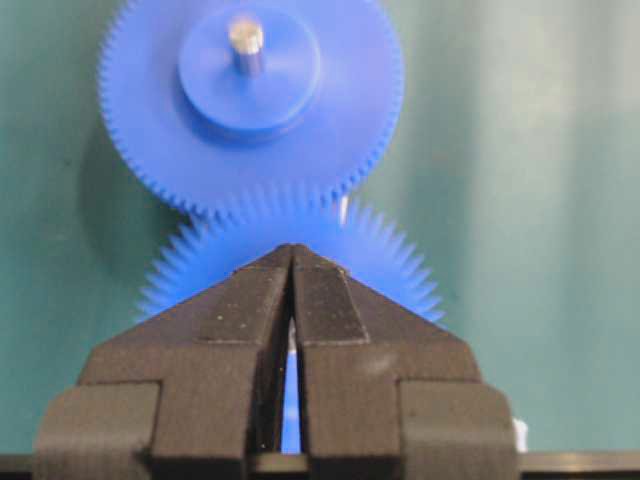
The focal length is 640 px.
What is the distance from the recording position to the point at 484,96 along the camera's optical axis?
0.30 m

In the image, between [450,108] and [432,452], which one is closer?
[432,452]

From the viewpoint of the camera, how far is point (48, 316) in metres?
0.28

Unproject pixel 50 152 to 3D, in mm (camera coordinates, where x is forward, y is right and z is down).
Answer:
(298, -121, -39)

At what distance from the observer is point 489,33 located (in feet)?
1.01

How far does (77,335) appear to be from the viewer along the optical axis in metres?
0.27

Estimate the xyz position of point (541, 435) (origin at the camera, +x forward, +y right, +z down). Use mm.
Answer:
(261, 96, 82)

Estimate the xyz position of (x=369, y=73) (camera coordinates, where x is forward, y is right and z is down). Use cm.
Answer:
(24.7, 2.4, -6.3)

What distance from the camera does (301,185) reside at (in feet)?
0.77

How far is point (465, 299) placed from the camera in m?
0.28

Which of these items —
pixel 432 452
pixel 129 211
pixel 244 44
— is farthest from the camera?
pixel 129 211

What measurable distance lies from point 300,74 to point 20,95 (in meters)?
0.15

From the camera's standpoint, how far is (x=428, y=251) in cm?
28.6

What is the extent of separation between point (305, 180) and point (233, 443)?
169 mm

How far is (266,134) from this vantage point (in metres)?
0.23

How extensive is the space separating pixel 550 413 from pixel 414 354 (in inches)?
7.88

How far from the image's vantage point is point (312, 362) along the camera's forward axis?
8.9 centimetres

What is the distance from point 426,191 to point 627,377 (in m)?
0.12

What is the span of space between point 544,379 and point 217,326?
0.677 ft

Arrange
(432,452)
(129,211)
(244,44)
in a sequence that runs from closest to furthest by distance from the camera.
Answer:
1. (432,452)
2. (244,44)
3. (129,211)

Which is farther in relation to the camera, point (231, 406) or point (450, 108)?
point (450, 108)

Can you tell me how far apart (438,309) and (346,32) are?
0.402ft
